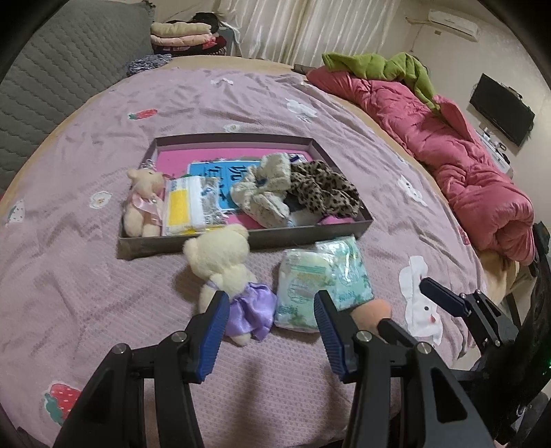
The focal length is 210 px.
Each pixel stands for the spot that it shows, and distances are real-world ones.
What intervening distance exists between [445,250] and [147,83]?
0.988m

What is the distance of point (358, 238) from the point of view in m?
0.279

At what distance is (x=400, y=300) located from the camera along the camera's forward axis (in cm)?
23.3

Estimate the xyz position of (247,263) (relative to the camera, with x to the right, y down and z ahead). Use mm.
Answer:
(-27, 23, 218)

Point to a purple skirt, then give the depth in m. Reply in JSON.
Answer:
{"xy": [252, 310], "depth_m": 0.169}

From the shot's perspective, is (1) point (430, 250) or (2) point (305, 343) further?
(1) point (430, 250)

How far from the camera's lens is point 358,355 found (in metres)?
0.068

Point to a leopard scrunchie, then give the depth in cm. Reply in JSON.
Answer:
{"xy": [324, 193], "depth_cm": 23.1}

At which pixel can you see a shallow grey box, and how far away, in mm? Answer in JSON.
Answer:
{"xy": [272, 238], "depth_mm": 224}

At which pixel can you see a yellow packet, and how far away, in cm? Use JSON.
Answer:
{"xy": [188, 207], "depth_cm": 22.5}

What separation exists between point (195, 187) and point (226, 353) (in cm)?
19.5

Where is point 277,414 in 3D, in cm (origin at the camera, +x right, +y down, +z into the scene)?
(0.3, 14.9, 13.6)

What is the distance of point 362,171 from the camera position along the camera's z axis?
39.7cm

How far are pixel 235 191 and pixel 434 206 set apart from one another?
472 mm

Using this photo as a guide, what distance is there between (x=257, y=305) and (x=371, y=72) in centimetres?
114.1

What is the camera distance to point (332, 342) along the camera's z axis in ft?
0.262

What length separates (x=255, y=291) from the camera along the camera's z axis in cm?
17.8

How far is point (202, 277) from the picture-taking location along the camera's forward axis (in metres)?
0.169

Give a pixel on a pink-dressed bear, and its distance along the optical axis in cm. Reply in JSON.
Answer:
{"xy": [143, 203], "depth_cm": 18.6}

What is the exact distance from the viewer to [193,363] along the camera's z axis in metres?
0.066

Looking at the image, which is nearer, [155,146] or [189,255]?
[189,255]

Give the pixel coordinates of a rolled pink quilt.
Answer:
(465, 165)

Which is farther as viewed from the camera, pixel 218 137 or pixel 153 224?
pixel 218 137
